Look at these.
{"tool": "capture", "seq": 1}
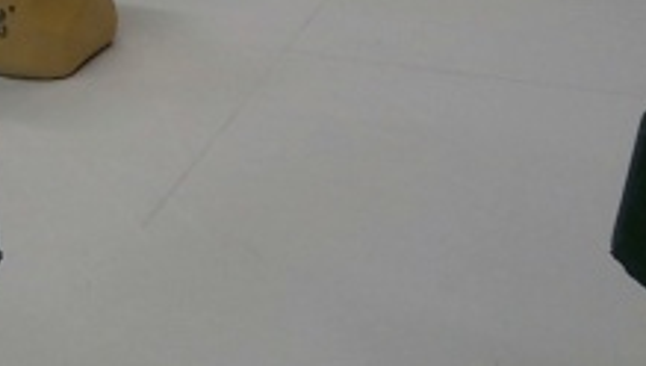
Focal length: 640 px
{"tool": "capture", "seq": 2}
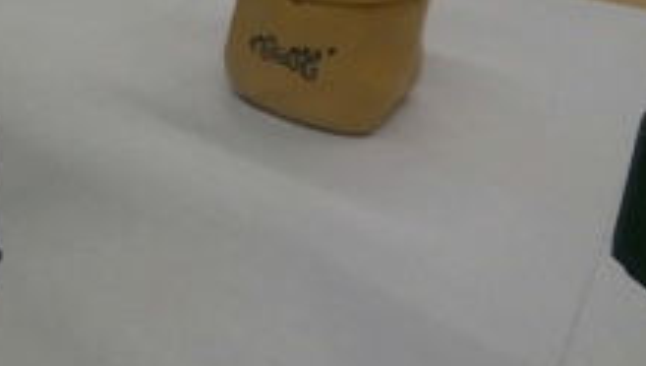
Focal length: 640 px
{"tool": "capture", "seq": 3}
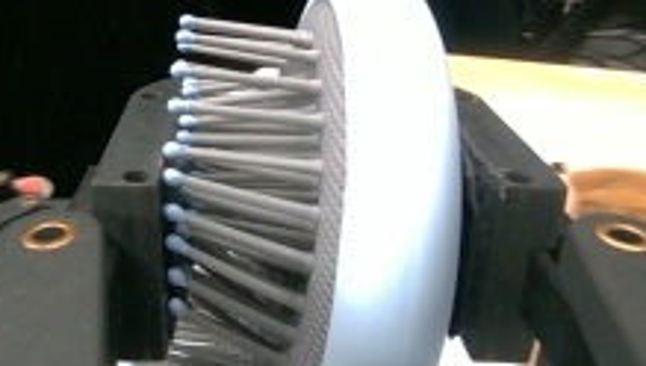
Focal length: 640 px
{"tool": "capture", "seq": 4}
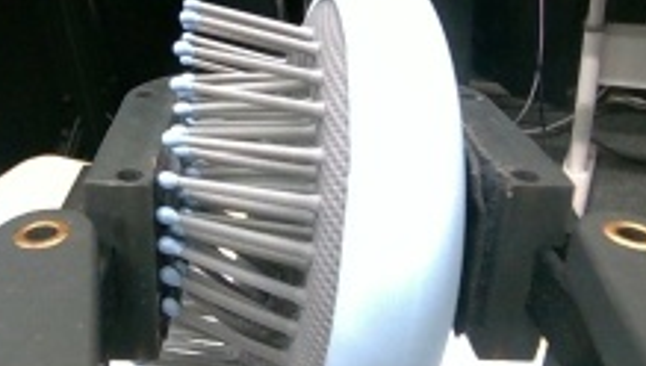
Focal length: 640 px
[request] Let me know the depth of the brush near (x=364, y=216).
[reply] It's about 0.078 m away.
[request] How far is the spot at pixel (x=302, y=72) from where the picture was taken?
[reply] The camera is 0.099 m from the spot at pixel (x=302, y=72).
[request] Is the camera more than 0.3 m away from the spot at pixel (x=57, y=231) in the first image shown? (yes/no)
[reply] No.
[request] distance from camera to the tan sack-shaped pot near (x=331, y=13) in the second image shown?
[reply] 0.232 m, roughly.
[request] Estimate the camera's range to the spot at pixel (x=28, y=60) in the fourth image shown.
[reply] Roughly 1.350 m.
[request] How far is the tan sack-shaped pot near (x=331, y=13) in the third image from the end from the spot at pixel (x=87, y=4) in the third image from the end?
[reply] Approximately 0.195 m.
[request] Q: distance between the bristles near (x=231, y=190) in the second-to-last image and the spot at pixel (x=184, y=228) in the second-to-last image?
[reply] It's about 0.008 m.
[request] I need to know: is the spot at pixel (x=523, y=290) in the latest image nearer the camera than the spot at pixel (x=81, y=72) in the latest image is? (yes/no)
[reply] Yes.
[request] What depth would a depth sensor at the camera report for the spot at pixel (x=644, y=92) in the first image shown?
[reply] Approximately 0.283 m.
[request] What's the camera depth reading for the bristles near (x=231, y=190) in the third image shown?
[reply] The depth is 0.087 m.
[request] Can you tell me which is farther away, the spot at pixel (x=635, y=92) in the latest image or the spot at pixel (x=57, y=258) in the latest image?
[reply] The spot at pixel (x=635, y=92) in the latest image is further.
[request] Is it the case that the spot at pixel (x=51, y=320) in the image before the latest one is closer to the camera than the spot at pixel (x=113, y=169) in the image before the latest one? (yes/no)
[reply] Yes.
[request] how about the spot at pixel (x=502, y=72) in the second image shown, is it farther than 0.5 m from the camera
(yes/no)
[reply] No.
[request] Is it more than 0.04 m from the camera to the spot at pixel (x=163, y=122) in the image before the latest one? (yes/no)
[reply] Yes.
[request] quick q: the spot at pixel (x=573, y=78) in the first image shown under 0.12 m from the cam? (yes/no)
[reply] No.
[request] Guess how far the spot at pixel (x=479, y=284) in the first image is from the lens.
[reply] Estimated at 0.199 m.
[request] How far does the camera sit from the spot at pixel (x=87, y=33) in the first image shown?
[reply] The depth is 0.294 m.
